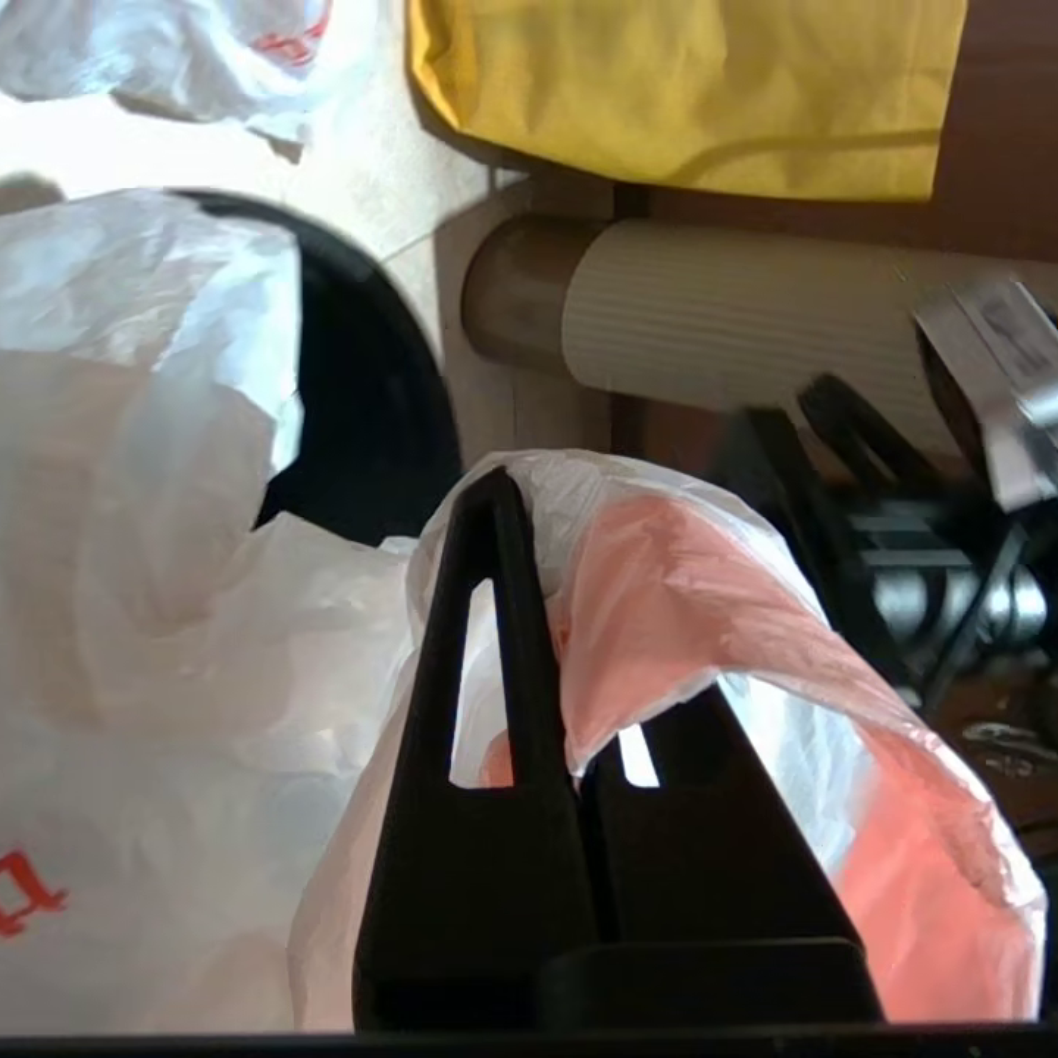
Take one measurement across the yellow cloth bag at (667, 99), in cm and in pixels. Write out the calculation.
Real span ~ 31.5 cm
Edges: (429, 99), (947, 99)
Span in pixels = 947 - 429 = 518 px
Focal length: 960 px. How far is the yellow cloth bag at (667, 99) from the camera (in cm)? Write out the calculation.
Depth = focal length * real span / span in pixels = 960 * 31.5 / 518 = 58.4 cm
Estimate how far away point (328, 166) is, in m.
0.610
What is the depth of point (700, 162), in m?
0.628
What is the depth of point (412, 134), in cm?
65.9
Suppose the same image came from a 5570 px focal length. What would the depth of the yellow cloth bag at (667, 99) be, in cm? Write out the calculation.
Depth = focal length * real span / span in pixels = 5570 * 31.5 / 518 = 338.7 cm
